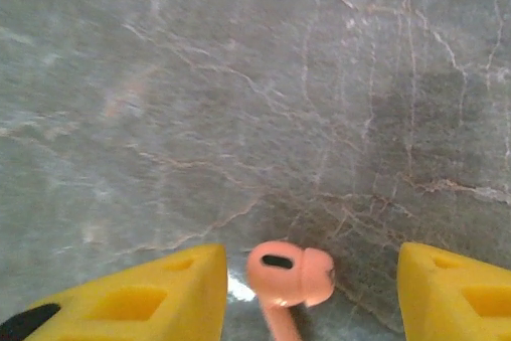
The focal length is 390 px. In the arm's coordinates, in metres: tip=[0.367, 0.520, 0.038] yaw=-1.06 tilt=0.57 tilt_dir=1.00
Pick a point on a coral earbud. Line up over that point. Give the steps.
Coral earbud: at (289, 266)
Where the gripper would land: (318, 253)
Gap right in the image ≈ -0.006 m
Gap up in the image ≈ -0.003 m
Image right, in the arm's axes = (cos(yaw), sin(yaw)) = (cos(-1.06), sin(-1.06)) = (0.489, -0.872)
Image up, in the arm's axes = (-sin(yaw), cos(yaw)) = (0.872, 0.489)
Move = gap right * image right + gap up * image up = -0.006 * (0.489, -0.872) + (-0.003) * (0.872, 0.489) = (-0.006, 0.004) m
Goal = tip + move = (0.367, 0.520) + (-0.006, 0.004) = (0.361, 0.524) m
Distance to move = sqrt((-0.006)^2 + 0.004^2) = 0.007 m
Lined up before the move (within 0.02 m)? 0.007 < 0.02, so yes
